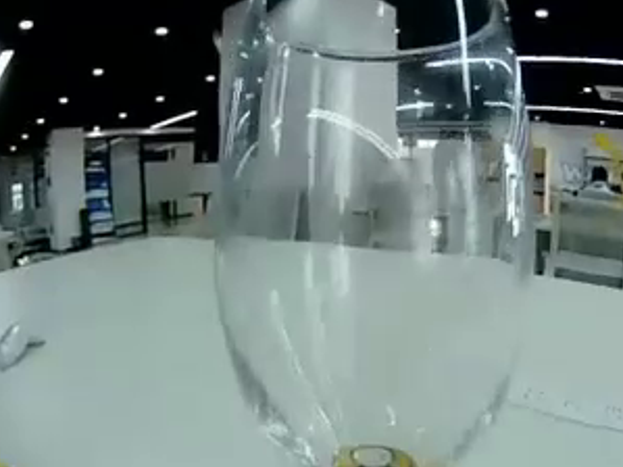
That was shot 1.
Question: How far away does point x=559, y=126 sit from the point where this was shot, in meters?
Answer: 4.795

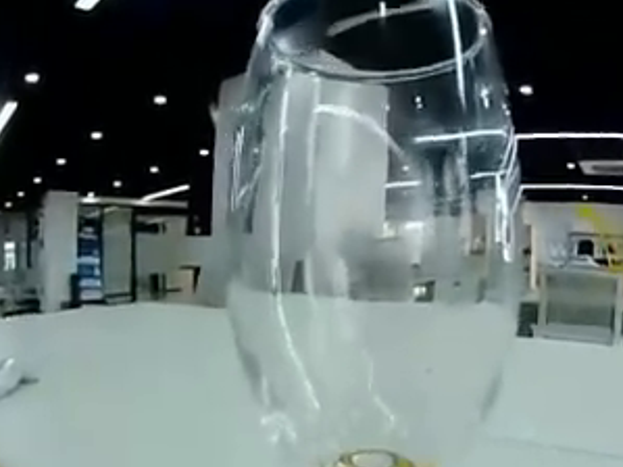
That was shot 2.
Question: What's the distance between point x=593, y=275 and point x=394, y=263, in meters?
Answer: 2.088

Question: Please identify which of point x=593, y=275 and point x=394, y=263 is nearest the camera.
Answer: point x=394, y=263

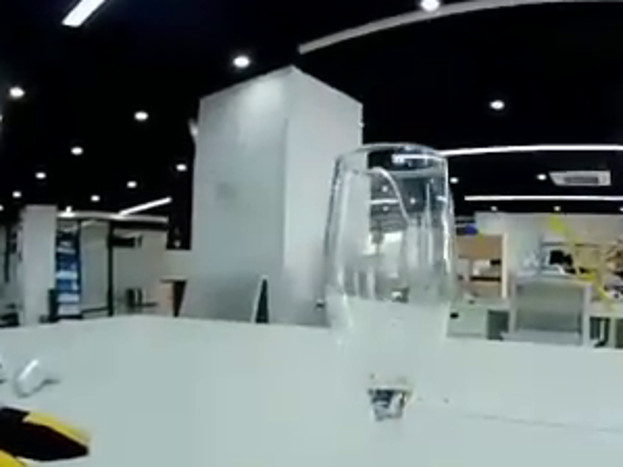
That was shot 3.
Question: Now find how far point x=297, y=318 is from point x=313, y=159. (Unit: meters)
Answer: 1.106

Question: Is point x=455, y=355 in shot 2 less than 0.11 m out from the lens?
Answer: Yes

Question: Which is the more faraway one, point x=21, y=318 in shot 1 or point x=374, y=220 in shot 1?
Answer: point x=21, y=318 in shot 1

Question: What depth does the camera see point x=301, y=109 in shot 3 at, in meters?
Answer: 3.044

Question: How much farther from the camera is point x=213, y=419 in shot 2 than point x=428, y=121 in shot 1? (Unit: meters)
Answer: 0.353

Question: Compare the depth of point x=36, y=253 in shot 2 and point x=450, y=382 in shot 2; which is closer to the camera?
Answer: point x=450, y=382 in shot 2

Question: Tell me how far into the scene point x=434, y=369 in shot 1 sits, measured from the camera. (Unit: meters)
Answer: 0.080

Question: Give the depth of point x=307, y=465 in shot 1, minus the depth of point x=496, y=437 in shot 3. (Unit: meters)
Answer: -0.309

